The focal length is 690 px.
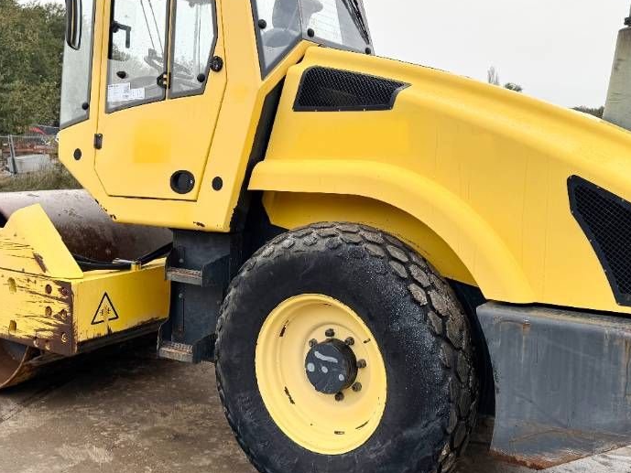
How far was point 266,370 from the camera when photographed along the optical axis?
293 cm

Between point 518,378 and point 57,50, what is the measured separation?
3701cm

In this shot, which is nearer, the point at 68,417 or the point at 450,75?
the point at 450,75

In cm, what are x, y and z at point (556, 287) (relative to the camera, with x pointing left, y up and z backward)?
(-85, -18, -244)

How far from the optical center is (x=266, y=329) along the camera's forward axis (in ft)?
9.47

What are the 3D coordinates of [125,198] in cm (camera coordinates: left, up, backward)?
(97, 19, -350)

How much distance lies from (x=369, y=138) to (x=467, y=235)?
0.59 meters

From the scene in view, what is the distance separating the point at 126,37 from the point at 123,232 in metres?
1.25

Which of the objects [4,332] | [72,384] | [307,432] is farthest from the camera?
[72,384]

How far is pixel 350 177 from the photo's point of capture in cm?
276

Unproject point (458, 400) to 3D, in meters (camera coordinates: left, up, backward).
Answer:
(-0.51, -0.59, -2.50)

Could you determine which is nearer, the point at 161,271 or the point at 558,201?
the point at 558,201

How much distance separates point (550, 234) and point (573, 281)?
0.18m

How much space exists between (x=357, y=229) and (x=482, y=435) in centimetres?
163

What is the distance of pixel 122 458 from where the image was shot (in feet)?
10.9

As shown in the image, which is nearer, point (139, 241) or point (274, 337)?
point (274, 337)

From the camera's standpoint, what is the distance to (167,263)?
3474 millimetres

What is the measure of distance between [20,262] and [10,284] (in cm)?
14

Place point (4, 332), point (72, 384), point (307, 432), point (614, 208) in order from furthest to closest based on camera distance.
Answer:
point (72, 384) → point (4, 332) → point (307, 432) → point (614, 208)

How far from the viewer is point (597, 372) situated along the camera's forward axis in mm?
2346

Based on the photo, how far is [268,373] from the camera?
9.63 ft

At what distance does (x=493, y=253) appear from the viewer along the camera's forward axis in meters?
2.49

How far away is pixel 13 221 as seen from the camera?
356 cm
